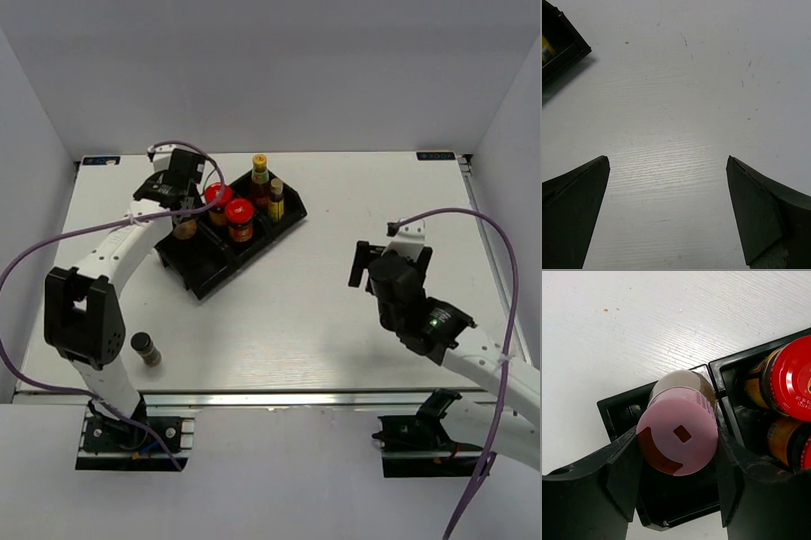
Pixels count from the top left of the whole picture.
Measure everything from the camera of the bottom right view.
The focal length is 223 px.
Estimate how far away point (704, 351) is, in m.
0.300
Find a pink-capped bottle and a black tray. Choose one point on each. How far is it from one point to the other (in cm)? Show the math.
Pink-capped bottle: pixel (677, 435), depth ≈ 12.5 cm
Black tray: pixel (618, 417), depth ≈ 24.1 cm
Difference across the image ≈ 7.0 cm
Depth difference = 24.1 − 12.5 = 11.6 cm
Total distance = √(difference across the image² + depth difference²) = √(7.0² + 11.6²) = 13.5 cm
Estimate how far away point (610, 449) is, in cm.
9.9
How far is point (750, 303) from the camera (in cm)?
29.7
